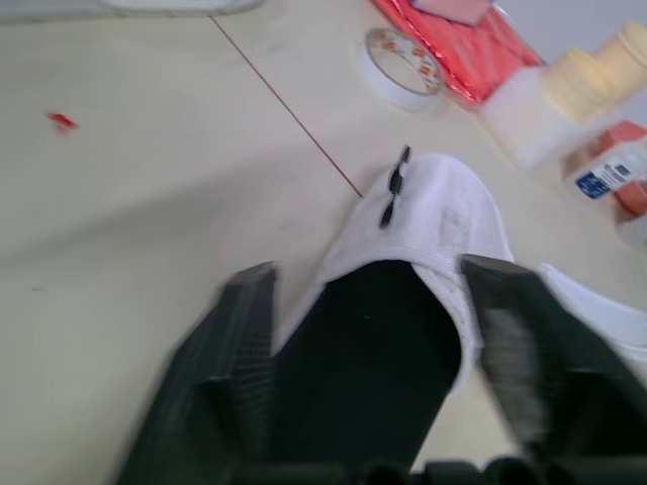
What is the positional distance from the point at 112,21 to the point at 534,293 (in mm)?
274

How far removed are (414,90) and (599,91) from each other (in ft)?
0.508

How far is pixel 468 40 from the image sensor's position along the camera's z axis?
16.30 inches

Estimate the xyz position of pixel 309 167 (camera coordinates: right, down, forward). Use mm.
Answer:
(-9, -51, 255)

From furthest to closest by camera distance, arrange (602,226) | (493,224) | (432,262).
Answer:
1. (602,226)
2. (493,224)
3. (432,262)

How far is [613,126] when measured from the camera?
14.90 inches

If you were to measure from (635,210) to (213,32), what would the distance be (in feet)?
1.434

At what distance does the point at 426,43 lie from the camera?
378 mm

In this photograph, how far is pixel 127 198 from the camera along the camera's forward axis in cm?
19.1

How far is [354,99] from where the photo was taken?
1.030 feet

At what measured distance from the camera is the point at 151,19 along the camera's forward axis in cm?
25.0

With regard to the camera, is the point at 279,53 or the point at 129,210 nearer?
the point at 129,210

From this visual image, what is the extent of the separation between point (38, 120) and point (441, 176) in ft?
0.677

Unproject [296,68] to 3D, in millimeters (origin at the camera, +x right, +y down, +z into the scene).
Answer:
(-20, -136, 299)

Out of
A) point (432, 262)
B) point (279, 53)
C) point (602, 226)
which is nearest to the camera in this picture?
point (432, 262)

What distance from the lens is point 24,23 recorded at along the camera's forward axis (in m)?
0.208

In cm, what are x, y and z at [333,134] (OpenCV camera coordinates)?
(0.7, -8.0, 28.1)

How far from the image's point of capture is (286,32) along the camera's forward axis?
0.314 meters

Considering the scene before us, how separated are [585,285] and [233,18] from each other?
0.364 metres

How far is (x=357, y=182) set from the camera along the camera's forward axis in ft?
0.880

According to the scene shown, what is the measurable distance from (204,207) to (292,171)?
0.065 m

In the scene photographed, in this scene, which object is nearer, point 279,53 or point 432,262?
point 432,262

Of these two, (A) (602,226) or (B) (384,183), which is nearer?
(B) (384,183)
